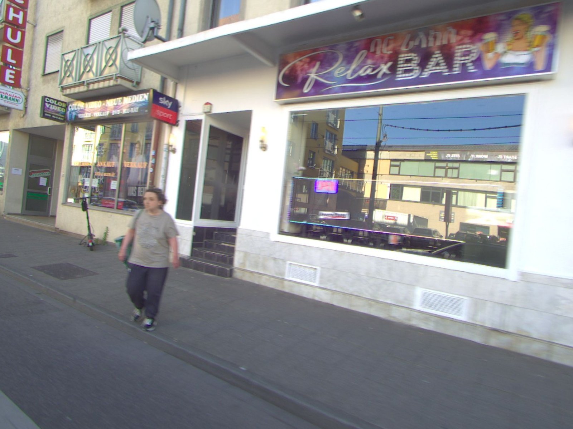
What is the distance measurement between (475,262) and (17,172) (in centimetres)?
1562

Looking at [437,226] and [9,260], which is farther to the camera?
[9,260]

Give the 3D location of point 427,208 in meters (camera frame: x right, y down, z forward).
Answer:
(1.94, -0.07, 4.79)

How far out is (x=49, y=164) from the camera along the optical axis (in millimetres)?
14492

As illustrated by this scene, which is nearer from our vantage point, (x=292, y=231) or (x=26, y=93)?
(x=292, y=231)

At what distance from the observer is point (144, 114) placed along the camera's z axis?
8.50m

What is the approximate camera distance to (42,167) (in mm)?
14314

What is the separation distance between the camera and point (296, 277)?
5892mm

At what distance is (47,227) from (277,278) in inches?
353

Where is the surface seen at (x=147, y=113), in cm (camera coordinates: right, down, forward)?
(-324, -226, 844)

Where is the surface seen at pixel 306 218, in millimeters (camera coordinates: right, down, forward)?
(340, 71, 5906)

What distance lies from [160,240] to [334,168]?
10441 mm

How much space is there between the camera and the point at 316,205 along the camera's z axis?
5.80 meters

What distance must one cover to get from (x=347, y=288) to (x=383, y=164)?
20.2ft

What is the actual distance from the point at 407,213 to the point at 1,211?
1494cm

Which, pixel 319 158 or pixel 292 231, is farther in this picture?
pixel 319 158

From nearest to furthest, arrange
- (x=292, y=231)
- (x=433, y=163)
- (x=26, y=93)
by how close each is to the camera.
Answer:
1. (x=292, y=231)
2. (x=433, y=163)
3. (x=26, y=93)

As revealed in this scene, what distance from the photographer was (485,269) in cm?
430

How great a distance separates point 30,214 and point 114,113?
7837 mm

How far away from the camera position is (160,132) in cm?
828

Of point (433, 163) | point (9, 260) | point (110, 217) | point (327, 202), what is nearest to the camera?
point (327, 202)

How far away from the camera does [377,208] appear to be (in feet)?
17.0

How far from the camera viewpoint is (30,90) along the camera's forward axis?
12.7 metres
